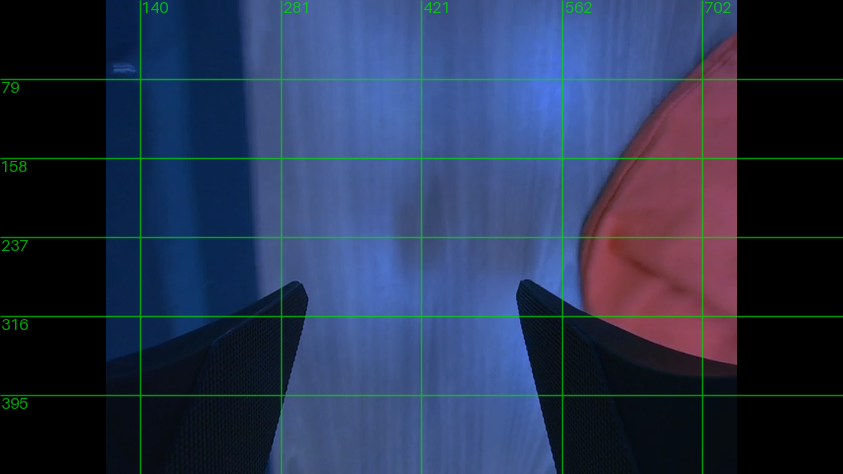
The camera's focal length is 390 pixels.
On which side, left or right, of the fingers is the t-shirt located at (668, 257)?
right
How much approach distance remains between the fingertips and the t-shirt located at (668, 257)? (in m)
0.041
